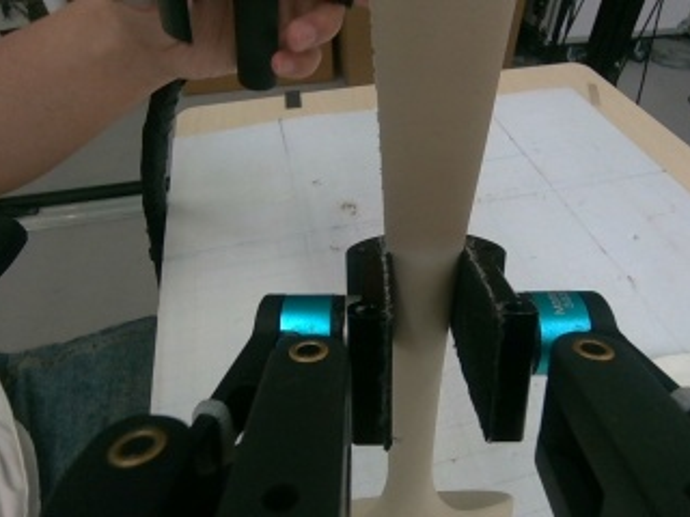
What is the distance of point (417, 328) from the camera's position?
0.322 feet

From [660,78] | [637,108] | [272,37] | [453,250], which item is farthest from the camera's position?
[660,78]

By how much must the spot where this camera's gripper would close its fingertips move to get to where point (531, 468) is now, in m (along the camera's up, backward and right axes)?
(-0.121, -0.164, 0.097)

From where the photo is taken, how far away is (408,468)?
15.7 centimetres

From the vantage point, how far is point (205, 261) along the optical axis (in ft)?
1.344

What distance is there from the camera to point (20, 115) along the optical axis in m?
0.303

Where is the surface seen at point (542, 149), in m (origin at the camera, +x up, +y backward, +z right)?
(0.124, -0.518, 0.224)

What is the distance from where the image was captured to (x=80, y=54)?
0.938 feet

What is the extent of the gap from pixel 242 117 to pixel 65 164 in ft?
4.428

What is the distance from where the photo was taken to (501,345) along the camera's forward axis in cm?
7.2

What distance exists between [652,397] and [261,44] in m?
0.251

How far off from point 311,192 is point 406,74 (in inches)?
16.18

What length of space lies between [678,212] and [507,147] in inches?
7.20

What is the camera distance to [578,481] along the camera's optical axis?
2.49 inches

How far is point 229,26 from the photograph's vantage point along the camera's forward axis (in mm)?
266

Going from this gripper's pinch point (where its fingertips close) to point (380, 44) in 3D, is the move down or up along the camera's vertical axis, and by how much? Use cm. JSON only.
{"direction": "up", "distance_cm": 3.6}

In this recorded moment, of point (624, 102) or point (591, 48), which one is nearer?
point (624, 102)

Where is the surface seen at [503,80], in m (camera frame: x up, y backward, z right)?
(0.255, -0.658, 0.228)

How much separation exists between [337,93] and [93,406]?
0.460 m

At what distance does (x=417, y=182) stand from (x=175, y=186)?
45.3 cm

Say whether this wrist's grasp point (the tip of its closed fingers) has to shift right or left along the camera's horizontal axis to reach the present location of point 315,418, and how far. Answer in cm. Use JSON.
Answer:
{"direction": "left", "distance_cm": 1.9}

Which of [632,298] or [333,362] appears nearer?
[333,362]

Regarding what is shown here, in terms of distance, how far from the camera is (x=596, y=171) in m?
0.487

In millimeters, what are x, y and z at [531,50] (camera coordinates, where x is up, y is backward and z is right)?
(947, -2075, 849)

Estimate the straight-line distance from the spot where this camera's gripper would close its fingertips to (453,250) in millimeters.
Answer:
26

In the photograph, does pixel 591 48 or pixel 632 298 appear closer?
pixel 632 298

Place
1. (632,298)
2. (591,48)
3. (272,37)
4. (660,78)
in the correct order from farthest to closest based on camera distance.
(660,78)
(591,48)
(632,298)
(272,37)
